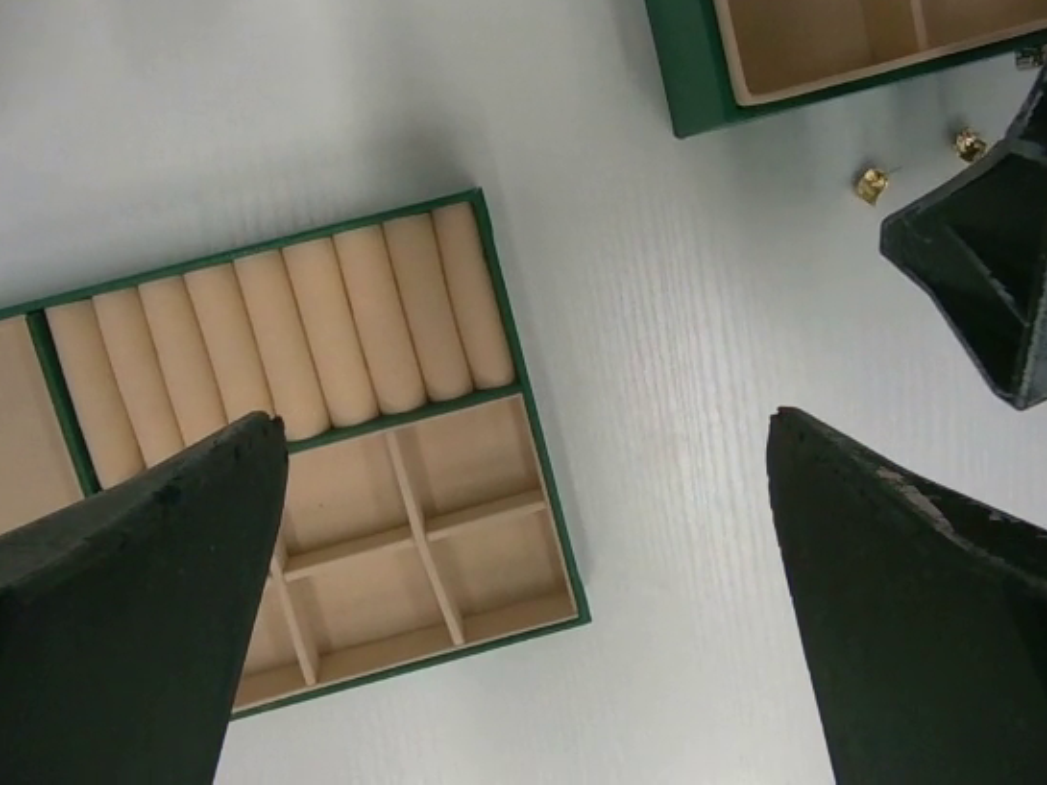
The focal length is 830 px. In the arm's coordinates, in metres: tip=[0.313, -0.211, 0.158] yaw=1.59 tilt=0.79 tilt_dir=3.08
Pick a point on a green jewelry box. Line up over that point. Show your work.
Green jewelry box: at (337, 325)
Spot straight below the gripper: (496, 347)
Offset right in the image ≈ -0.052 m
Offset up in the image ≈ 0.008 m
Image right, in the arm's axes = (cos(yaw), sin(yaw)) = (cos(1.59), sin(1.59)) = (-0.019, 1.000)
Image up, in the arm's axes = (-sin(yaw), cos(yaw)) = (-1.000, -0.019)
Move = offset right · image right + offset up · image up = -0.052 · (-0.019, 1.000) + 0.008 · (-1.000, -0.019) = (-0.007, -0.052) m
New position = tip + move = (0.313, -0.211) + (-0.007, -0.052) = (0.306, -0.263) m
Length of the move = √((-0.007)² + (-0.052)²) = 0.052 m
Lined up already (within 0.02 m)? 0.052 ≥ 0.02, so no
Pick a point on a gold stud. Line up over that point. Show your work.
Gold stud: at (875, 179)
Spot straight below the gripper: (496, 347)
Offset right in the image ≈ 0.137 m
Offset up in the image ≈ 0.056 m
Image right, in the arm's axes = (cos(yaw), sin(yaw)) = (cos(1.59), sin(1.59)) = (-0.019, 1.000)
Image up, in the arm's axes = (-sin(yaw), cos(yaw)) = (-1.000, -0.019)
Move = offset right · image right + offset up · image up = 0.137 · (-0.019, 1.000) + 0.056 · (-1.000, -0.019) = (-0.059, 0.136) m
New position = tip + move = (0.313, -0.211) + (-0.059, 0.136) = (0.254, -0.075) m
Length of the move = √((-0.059)² + 0.136²) = 0.148 m
Lined up already (within 0.02 m)? 0.148 ≥ 0.02, so no
